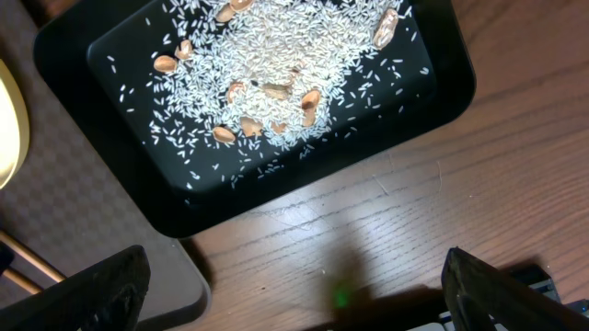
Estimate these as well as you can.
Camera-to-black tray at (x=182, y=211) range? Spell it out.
Two hundred eighty-three millimetres.
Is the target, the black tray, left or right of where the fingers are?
Left.
